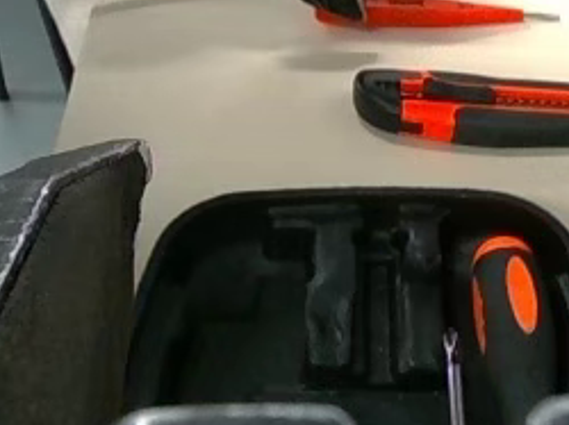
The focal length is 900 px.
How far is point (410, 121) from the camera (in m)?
0.362
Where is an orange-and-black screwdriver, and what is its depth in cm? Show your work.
Position in the image: (517, 337)
Opposite edges: (482, 350), (556, 330)
Apparent span = √((556 - 482)² + (350 - 330)²) = 77 px
Physical span ≈ 2.4 cm
Depth = focal length × physical span / apparent span = 900 × 2.4 / 77 = 28.1 cm
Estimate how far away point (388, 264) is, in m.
0.296
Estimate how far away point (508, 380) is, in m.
0.255
